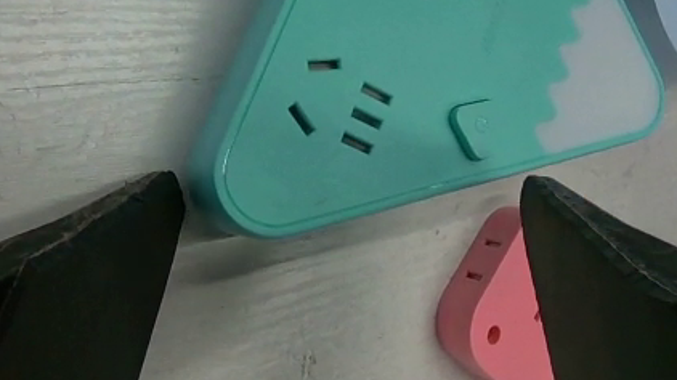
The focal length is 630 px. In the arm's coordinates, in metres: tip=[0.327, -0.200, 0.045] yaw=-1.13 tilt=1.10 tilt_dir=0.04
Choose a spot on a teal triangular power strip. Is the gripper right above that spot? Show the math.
Teal triangular power strip: at (443, 42)
Where the gripper would land: (347, 190)
Gap right in the image ≈ 0.021 m
Gap up in the image ≈ 0.035 m
Image right, in the arm's axes = (cos(yaw), sin(yaw)) = (cos(-1.13), sin(-1.13)) = (0.427, -0.904)
Image up, in the arm's axes = (-sin(yaw), cos(yaw)) = (0.904, 0.427)
Move = gap right × image right + gap up × image up = 0.021 × (0.427, -0.904) + 0.035 × (0.904, 0.427) = (0.041, -0.004) m
Goal = tip + move = (0.327, -0.200) + (0.041, -0.004) = (0.368, -0.204) m
Distance to move = √(0.041² + (-0.004)²) = 0.041 m
Lined up (within 0.02 m)? 0.041 ≥ 0.02, so no
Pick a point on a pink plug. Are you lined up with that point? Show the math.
Pink plug: at (486, 321)
Where the gripper would land: (347, 190)
Gap right in the image ≈ 0.061 m
Gap up in the image ≈ -0.042 m
Image right, in the arm's axes = (cos(yaw), sin(yaw)) = (cos(-1.13), sin(-1.13)) = (0.427, -0.904)
Image up, in the arm's axes = (-sin(yaw), cos(yaw)) = (0.904, 0.427)
Move = gap right × image right + gap up × image up = 0.061 × (0.427, -0.904) + (-0.042) × (0.904, 0.427) = (-0.012, -0.073) m
Goal = tip + move = (0.327, -0.200) + (-0.012, -0.073) = (0.315, -0.273) m
Distance to move = √((-0.012)² + (-0.073)²) = 0.074 m
Lined up (within 0.02 m)? 0.074 ≥ 0.02, so no
